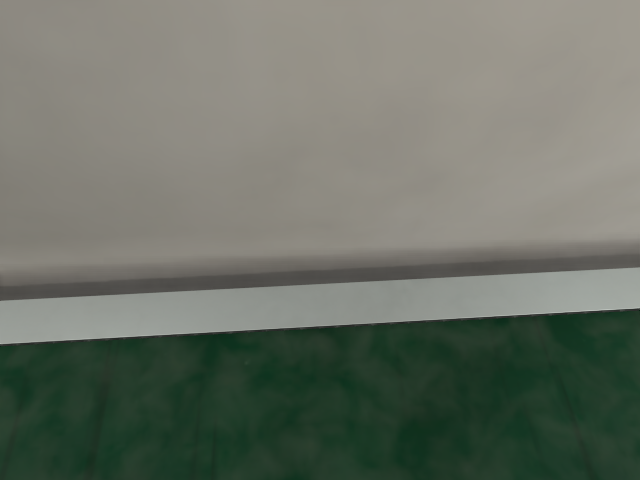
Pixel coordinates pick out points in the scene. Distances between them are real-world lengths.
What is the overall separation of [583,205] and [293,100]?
0.357m

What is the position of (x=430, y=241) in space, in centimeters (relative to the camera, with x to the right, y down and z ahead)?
(13.8, 0.2, 51.6)

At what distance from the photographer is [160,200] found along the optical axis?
0.409m

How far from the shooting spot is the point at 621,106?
0.337 meters

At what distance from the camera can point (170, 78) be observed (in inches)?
11.32

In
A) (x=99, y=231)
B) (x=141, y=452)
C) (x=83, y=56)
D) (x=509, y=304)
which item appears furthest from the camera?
(x=509, y=304)

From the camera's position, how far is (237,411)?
17.28 inches

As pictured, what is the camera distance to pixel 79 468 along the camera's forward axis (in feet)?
1.349

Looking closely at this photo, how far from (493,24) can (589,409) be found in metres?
0.406

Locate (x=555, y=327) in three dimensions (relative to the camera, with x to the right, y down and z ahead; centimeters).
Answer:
(27.8, 10.3, 48.8)

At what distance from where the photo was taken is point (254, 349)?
1.548 ft

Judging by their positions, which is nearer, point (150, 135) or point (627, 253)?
point (150, 135)

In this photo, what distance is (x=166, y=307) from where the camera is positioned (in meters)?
0.492

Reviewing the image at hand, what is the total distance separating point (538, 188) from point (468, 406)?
0.794 ft

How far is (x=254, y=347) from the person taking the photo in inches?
18.62

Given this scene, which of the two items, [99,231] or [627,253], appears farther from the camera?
[627,253]

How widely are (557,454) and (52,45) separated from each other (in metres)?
0.557

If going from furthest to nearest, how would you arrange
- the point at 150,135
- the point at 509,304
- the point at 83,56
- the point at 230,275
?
1. the point at 230,275
2. the point at 509,304
3. the point at 150,135
4. the point at 83,56

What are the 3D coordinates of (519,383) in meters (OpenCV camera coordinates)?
(0.220, 0.158, 0.456)

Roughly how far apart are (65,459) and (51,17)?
40.2cm

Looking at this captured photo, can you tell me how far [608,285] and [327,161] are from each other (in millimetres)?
397

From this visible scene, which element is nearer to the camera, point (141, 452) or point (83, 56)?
point (83, 56)

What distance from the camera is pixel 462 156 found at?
379 millimetres
